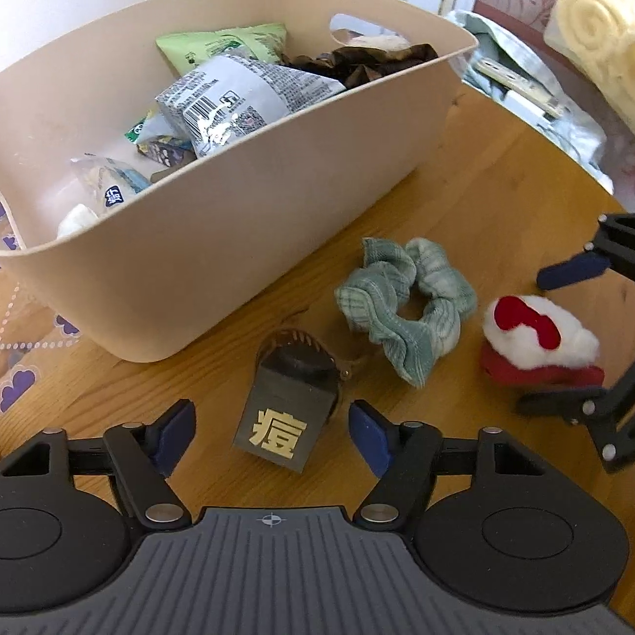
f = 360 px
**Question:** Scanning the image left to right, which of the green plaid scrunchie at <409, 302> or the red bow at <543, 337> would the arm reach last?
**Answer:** the red bow

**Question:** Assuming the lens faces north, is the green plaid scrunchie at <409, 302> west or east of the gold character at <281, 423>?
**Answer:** east

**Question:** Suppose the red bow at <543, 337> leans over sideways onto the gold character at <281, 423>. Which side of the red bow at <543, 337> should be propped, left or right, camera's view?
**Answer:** left

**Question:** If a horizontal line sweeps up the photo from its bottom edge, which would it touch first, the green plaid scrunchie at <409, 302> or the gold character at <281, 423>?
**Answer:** the gold character

